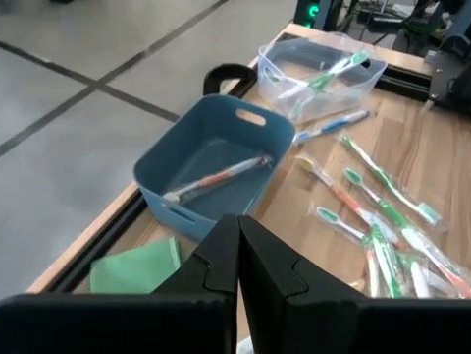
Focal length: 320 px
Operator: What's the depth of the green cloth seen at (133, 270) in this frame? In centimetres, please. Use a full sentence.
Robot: From the lens, the green cloth seen at (133, 270) is about 34.8 cm away.
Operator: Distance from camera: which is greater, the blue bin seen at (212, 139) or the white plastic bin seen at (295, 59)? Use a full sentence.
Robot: Of the blue bin seen at (212, 139) and the white plastic bin seen at (295, 59), the one sitting further away is the white plastic bin.
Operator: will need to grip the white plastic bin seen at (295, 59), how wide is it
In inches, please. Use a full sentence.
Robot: The real width of the white plastic bin seen at (295, 59) is roughly 8.8 in.
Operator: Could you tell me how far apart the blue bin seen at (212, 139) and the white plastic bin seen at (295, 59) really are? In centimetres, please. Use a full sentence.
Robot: The 3D distance between the blue bin seen at (212, 139) and the white plastic bin seen at (295, 59) comes to 30.7 cm.
